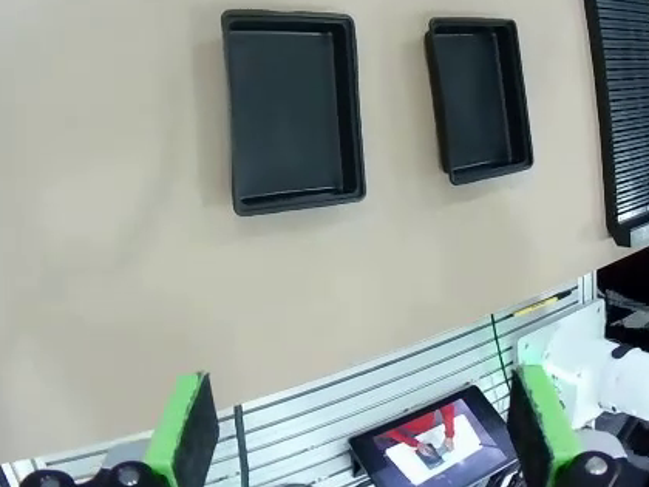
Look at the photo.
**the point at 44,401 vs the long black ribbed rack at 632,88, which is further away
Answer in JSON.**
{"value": "long black ribbed rack at 632,88"}

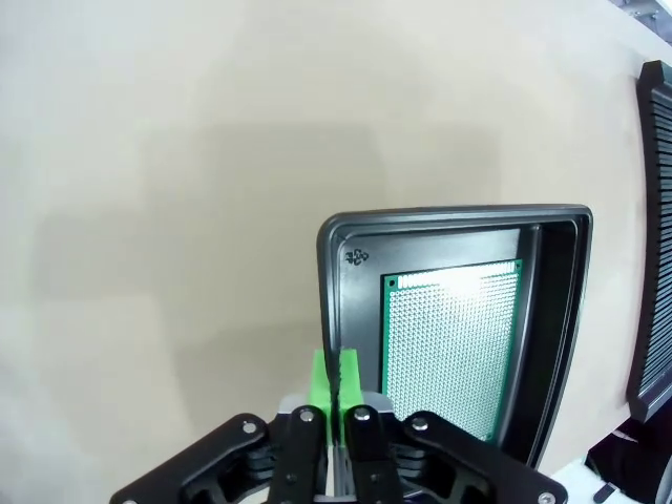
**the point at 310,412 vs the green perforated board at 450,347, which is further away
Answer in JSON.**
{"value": "green perforated board at 450,347"}

